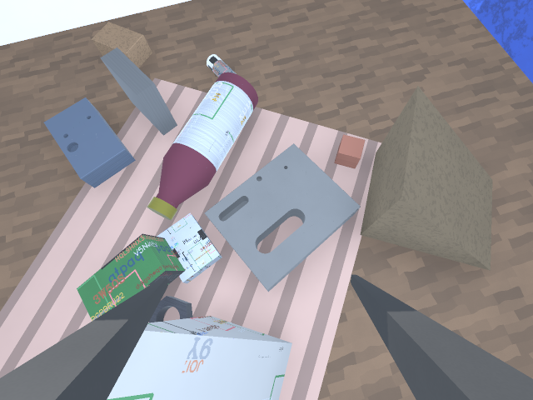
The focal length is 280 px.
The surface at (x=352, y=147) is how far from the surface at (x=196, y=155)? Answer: 0.183 meters
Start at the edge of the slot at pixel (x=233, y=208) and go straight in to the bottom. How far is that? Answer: 0.016 meters
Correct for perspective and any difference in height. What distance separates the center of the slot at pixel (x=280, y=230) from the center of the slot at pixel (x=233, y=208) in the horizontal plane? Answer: 0.058 meters
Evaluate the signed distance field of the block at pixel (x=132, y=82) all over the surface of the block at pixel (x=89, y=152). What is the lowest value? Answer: 0.045 meters
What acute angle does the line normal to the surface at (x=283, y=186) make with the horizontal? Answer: 90°
